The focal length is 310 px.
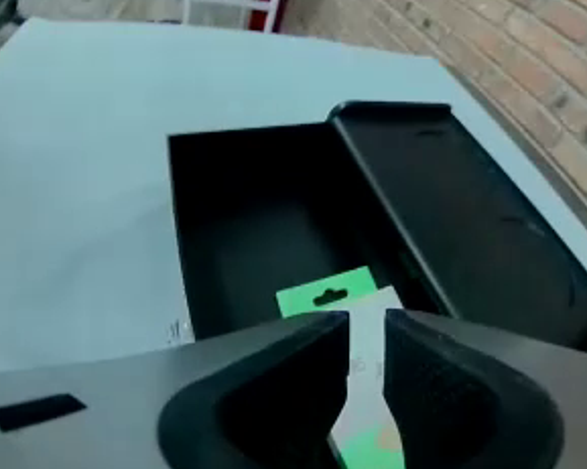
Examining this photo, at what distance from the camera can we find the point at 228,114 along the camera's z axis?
0.301 m

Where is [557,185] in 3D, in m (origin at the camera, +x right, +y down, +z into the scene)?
(0.425, -0.060, 0.381)

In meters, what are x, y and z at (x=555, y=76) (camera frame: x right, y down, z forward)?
(0.434, -0.252, 0.346)

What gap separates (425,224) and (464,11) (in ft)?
2.073

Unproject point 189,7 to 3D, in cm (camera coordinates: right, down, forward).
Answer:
(-45.7, -85.3, 101.1)

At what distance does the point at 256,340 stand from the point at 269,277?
0.126 metres

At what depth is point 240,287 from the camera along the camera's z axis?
21.1cm

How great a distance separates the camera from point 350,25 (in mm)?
946

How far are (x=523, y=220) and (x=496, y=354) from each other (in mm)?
184

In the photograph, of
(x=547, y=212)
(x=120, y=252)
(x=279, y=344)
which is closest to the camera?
(x=279, y=344)

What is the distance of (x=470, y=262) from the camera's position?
0.171m

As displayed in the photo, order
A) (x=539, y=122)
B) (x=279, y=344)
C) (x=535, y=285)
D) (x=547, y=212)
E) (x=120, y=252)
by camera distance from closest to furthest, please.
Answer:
1. (x=279, y=344)
2. (x=535, y=285)
3. (x=120, y=252)
4. (x=547, y=212)
5. (x=539, y=122)

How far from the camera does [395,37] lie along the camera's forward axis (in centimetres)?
72.7

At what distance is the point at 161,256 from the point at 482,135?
443mm

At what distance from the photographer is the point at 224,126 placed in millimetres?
291

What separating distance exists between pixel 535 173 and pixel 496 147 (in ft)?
0.240

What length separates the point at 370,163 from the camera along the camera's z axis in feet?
0.666

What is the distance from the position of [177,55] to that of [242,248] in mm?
273

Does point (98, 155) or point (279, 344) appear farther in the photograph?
point (98, 155)

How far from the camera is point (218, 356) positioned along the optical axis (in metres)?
0.082

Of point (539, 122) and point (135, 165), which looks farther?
point (539, 122)

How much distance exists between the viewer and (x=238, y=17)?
1.896 metres

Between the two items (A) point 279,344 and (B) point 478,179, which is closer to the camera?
(A) point 279,344
